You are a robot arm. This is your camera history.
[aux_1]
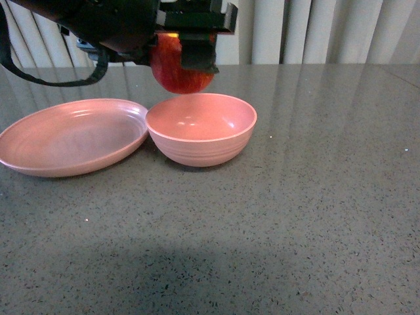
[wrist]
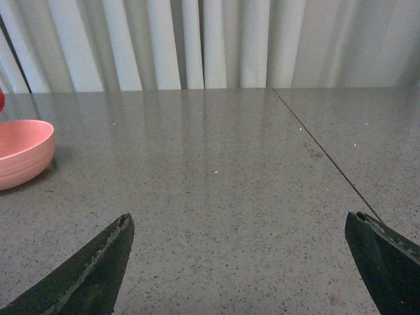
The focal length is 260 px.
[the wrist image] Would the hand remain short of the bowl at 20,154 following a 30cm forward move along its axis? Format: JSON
{"result": false}

